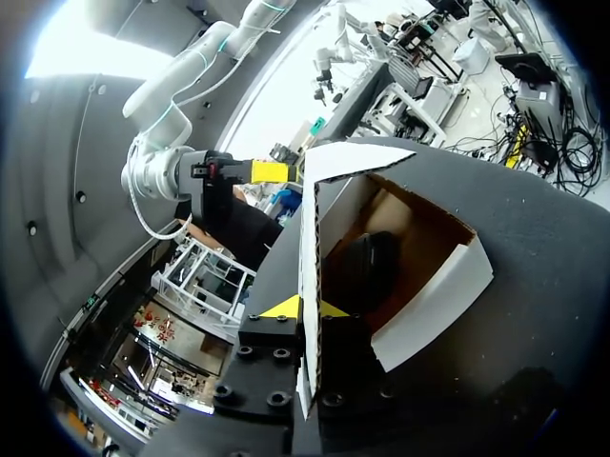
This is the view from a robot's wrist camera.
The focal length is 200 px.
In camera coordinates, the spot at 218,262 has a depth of 368 centimetres.
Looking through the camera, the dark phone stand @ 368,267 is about 17 centimetres away.
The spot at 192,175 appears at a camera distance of 21 centimetres.
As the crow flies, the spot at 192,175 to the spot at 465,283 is 27 centimetres.
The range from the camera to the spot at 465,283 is 8 centimetres.
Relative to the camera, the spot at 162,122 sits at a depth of 28 centimetres.
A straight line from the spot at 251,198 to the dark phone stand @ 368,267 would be 527 centimetres long.
